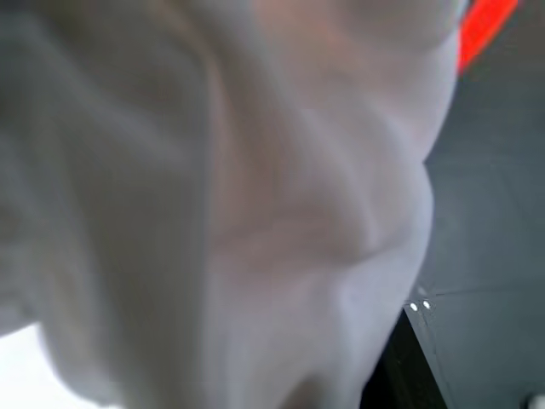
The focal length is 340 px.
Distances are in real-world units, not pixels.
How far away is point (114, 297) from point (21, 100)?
62mm

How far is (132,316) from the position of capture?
3.17 inches

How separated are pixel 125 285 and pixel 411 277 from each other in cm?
7.2

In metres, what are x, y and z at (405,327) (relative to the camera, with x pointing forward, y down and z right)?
(0.072, 0.026, 0.030)

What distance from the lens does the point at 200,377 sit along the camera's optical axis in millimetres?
75

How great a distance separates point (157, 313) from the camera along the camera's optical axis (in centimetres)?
8.0

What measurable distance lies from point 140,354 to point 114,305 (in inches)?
0.53

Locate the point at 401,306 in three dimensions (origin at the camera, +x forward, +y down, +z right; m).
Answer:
(0.075, 0.023, 0.030)

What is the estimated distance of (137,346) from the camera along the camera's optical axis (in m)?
0.078

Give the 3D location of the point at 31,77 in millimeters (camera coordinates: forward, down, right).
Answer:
(94, -36, -67)

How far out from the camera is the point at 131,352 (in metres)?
0.078

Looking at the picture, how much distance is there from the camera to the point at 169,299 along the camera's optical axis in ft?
0.268

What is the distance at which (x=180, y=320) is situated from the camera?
80mm

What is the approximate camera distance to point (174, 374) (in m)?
0.075

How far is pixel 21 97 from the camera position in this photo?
9.3 centimetres
